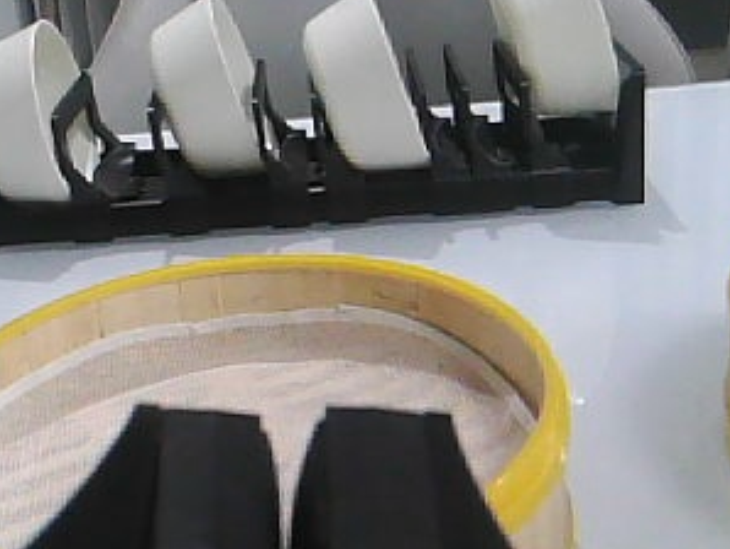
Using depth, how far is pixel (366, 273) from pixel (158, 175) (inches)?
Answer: 12.3 inches.
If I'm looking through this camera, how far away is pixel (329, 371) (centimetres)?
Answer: 49.0 centimetres.
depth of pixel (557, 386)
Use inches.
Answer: 15.7 inches.
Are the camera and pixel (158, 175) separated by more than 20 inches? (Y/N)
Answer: Y.
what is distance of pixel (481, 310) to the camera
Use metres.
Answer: 0.455 metres.
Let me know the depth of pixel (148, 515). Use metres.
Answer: 0.095 metres.
